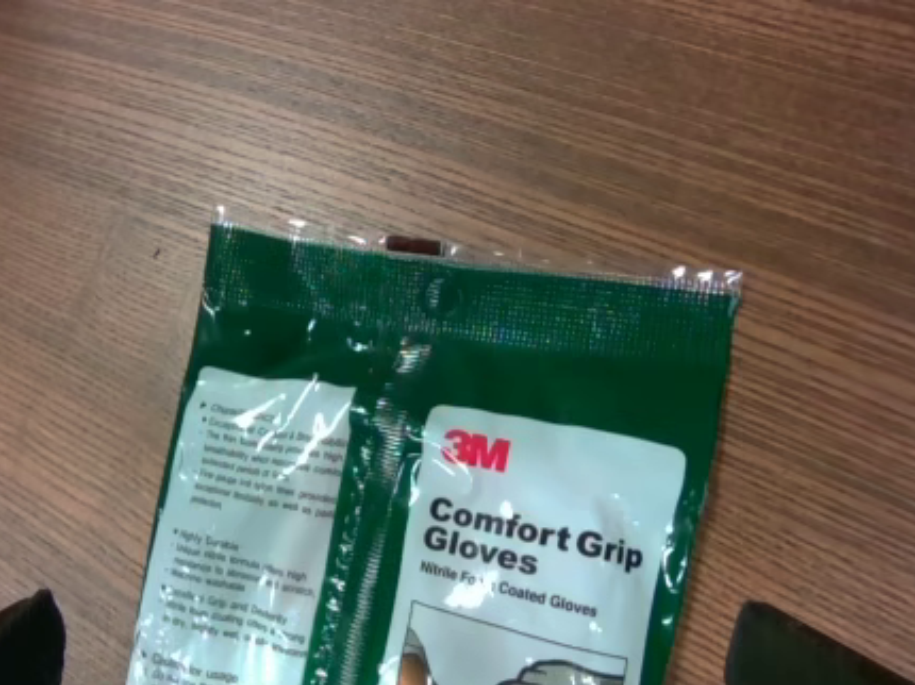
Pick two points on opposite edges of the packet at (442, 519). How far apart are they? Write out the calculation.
Physical size: about 13.5 cm
Endpoints: (163, 492), (693, 545)
Size in the image = sqrt((693 - 163)^2 + (545 - 492)^2) = 533 px
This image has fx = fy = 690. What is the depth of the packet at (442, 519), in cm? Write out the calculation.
Distance from the camera = focal length * physical size / size in the image = 690 * 13.5 / 533 = 17.5 cm
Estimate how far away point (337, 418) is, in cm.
17.8
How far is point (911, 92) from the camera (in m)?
0.160
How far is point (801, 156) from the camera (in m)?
0.165
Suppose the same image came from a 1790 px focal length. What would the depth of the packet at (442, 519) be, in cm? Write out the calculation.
Distance from the camera = focal length * physical size / size in the image = 1790 * 13.5 / 533 = 45.3 cm
